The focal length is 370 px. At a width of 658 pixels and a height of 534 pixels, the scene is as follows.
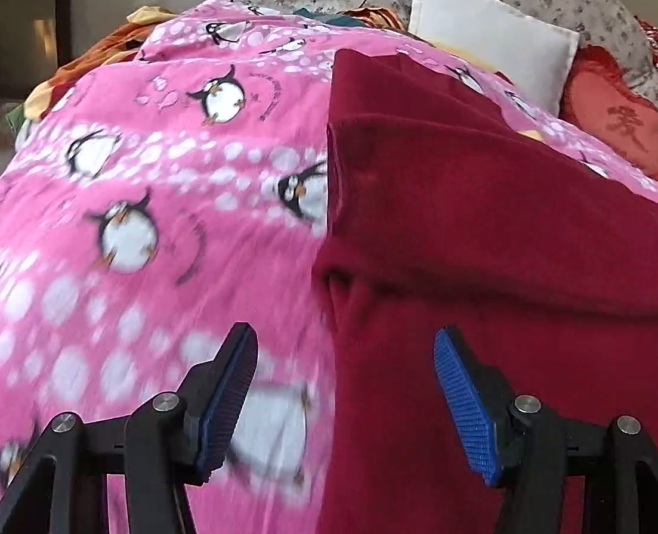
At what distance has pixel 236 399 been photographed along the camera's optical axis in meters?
0.095

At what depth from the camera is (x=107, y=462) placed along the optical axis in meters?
0.065

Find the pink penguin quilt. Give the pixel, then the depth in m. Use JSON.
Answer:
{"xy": [122, 189], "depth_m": 0.190}

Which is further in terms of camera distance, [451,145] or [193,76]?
[193,76]

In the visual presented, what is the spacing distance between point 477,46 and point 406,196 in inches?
24.26

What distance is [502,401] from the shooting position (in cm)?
7.7

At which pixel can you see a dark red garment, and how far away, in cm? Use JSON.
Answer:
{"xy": [516, 236], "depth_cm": 19.9}

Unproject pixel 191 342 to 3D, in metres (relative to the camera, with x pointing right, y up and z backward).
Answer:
(-0.062, -0.034, -0.155)

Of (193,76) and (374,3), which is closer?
(193,76)

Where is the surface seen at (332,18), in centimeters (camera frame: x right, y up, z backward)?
(0.2, 43.7, -54.2)

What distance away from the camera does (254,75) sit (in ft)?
0.798

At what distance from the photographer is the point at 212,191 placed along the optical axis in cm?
20.7

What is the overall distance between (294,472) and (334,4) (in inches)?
33.19

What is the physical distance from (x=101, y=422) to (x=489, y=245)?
7.78 inches

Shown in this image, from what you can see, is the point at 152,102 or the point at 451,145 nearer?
the point at 451,145

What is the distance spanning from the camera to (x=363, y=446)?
0.466 ft

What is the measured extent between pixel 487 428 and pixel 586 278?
192 mm

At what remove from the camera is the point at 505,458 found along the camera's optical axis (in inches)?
2.46

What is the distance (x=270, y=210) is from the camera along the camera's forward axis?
0.211 meters
